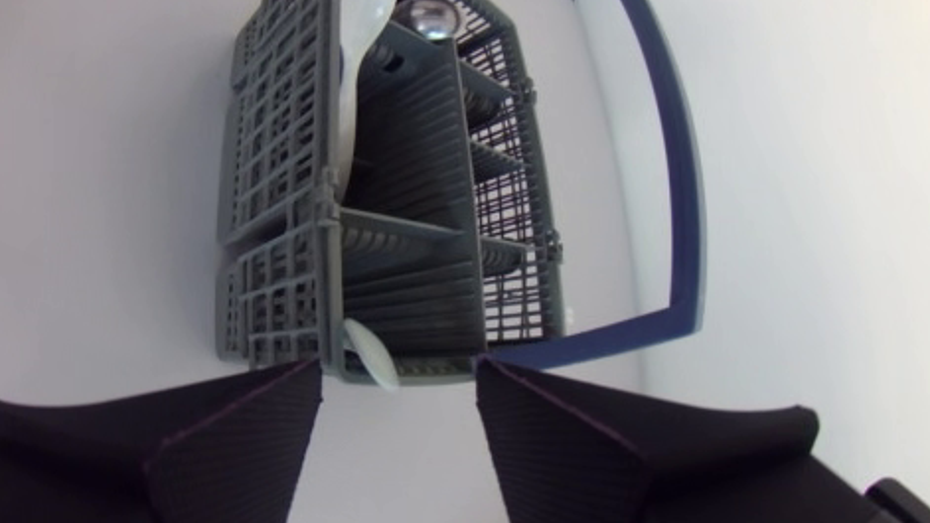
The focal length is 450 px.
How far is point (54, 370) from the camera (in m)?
0.16
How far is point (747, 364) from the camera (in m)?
0.53
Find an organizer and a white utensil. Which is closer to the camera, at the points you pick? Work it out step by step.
Organizer: at (425, 257), depth: about 20.6 cm
White utensil: at (364, 342), depth: about 13.3 cm
Compare the depths: 13.3 < 20.6
Closer to the camera: white utensil
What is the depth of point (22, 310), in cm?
15.1
